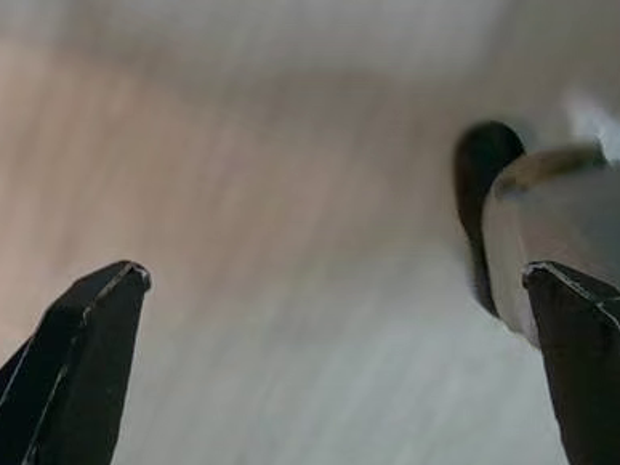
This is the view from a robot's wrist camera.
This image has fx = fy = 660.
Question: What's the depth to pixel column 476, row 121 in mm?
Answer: approximately 589 millimetres

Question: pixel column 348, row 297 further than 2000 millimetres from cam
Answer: no

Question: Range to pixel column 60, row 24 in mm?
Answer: approximately 604 millimetres

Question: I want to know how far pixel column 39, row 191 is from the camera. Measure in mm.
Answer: approximately 635 millimetres

